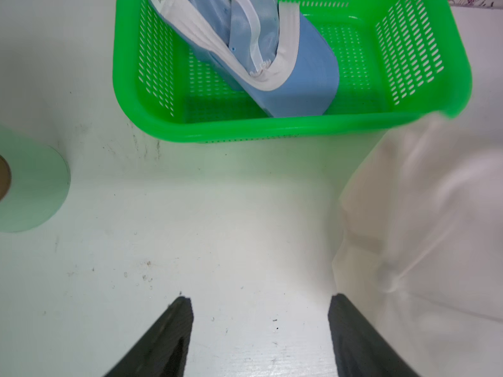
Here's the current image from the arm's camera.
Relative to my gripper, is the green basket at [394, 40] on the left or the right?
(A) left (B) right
B
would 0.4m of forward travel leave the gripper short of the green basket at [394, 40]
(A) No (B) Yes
A
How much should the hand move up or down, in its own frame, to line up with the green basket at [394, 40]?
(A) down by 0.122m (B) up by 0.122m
B
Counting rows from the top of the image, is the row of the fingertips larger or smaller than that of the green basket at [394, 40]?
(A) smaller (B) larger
B
